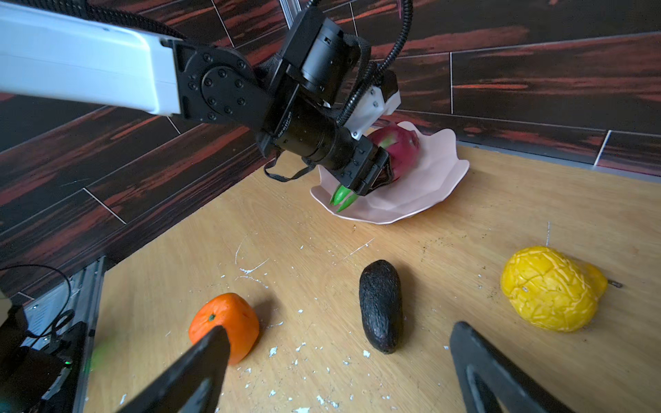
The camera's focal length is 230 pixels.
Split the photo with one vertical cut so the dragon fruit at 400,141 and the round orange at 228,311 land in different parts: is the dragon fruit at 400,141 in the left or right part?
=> Right.
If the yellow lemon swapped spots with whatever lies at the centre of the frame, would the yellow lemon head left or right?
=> Left.
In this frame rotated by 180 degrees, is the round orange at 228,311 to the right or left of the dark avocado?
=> Right.
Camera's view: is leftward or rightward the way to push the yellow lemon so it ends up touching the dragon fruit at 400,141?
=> Leftward.
